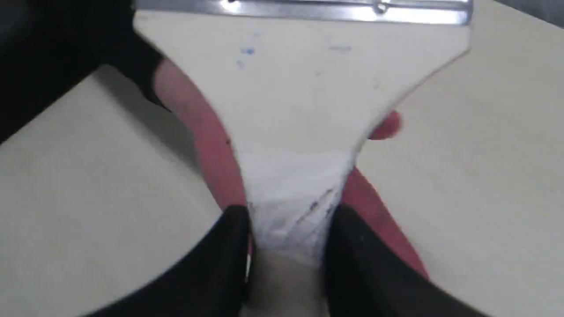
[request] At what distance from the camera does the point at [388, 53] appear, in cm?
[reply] 9.3
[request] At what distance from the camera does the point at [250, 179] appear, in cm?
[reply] 9.6
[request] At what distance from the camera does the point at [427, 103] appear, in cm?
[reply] 40.8
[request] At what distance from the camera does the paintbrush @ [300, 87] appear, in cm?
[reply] 9.5
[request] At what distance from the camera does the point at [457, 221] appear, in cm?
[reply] 34.4
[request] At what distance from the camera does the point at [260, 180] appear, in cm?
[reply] 9.6
